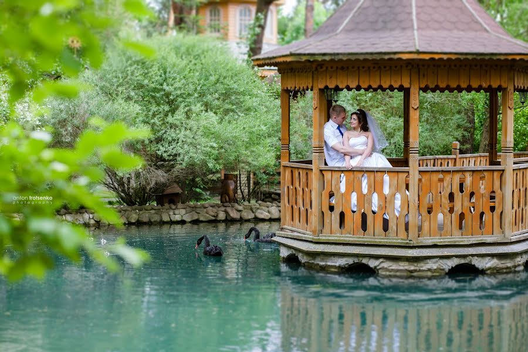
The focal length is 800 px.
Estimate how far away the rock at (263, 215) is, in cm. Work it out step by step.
Edges: (254, 212), (270, 216)
Actual size ≈ 37.3 cm
Size in pixels = √((270 − 254)² + (216 − 212)²) = 16 px
Distance = focal length × actual size ÷ size in pixels = 800 × 37.3 ÷ 16 = 1865.0 cm
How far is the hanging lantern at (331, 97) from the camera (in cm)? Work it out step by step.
Edges: (324, 94), (339, 94)
Actual size ≈ 24.3 cm
Size in pixels = 339 − 324 = 15 px
Distance = focal length × actual size ÷ size in pixels = 800 × 24.3 ÷ 15 = 1296.0 cm
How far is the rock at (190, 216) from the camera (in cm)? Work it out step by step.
Edges: (182, 219), (198, 214)
Actual size ≈ 36.7 cm
Size in pixels = √((198 − 182)² + (219 − 214)²) = 17 px
Distance = focal length × actual size ÷ size in pixels = 800 × 36.7 ÷ 17 = 1727.1 cm
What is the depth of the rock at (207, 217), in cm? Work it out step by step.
Edges: (198, 217), (215, 217)
Actual size ≈ 37.5 cm
Size in pixels = 215 − 198 = 17 px
Distance = focal length × actual size ÷ size in pixels = 800 × 37.5 ÷ 17 = 1764.7 cm
